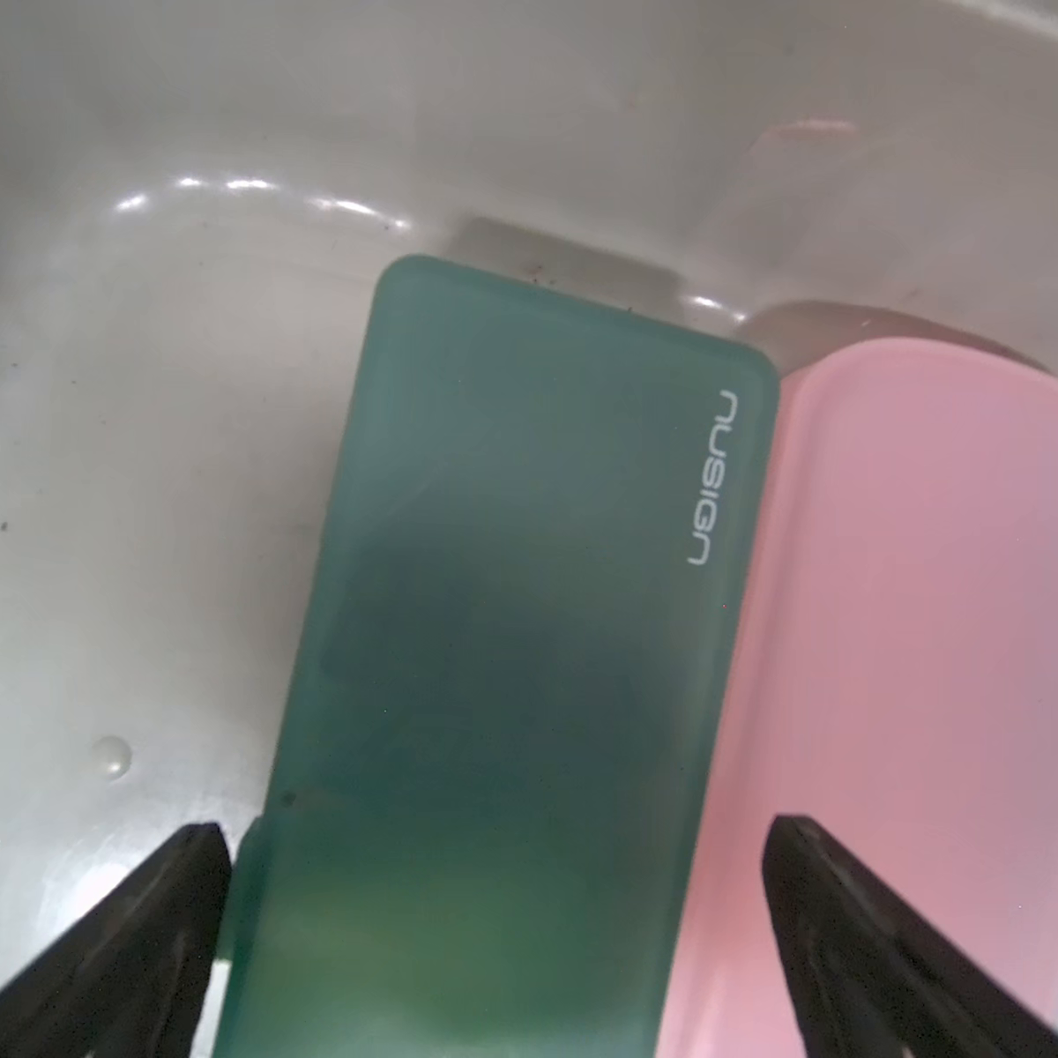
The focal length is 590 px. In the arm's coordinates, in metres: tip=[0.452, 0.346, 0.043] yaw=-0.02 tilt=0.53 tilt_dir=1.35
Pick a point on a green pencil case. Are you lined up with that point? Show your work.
Green pencil case: at (509, 597)
Going straight down, the gripper lands at: (511, 861)
Gap right in the image: about -0.002 m
Gap up in the image: about 0.040 m
Image right, in the arm's axes = (cos(yaw), sin(yaw)) = (cos(-0.02), sin(-0.02)) = (1.000, -0.020)
Image up, in the arm's axes = (-sin(yaw), cos(yaw)) = (0.020, 1.000)
Move = gap right * image right + gap up * image up = -0.002 * (1.000, -0.020) + 0.040 * (0.020, 1.000) = (-0.001, 0.040) m
Goal = tip + move = (0.452, 0.346) + (-0.001, 0.040) = (0.451, 0.386) m
Distance to move = sqrt((-0.001)^2 + 0.040^2) = 0.040 m
Lined up (within 0.02 m)? 0.040 >= 0.02, so no
